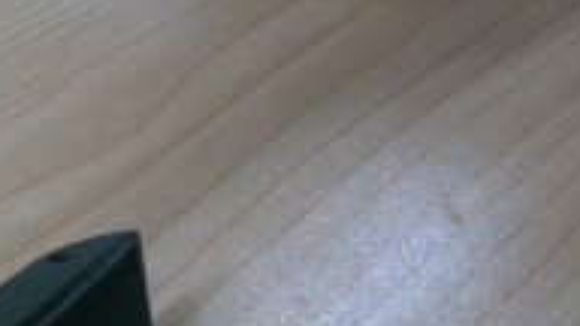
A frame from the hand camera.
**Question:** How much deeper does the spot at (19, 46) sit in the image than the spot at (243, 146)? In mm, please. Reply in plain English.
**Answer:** The additional distance from the camera to the spot at (19, 46), beyond the spot at (243, 146), is 20 millimeters.

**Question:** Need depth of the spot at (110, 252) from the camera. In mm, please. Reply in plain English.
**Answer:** The spot at (110, 252) lies at roughly 80 millimeters from the camera.

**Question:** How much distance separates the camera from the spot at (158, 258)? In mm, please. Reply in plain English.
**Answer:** The camera sees the spot at (158, 258) at a depth of 112 millimeters.

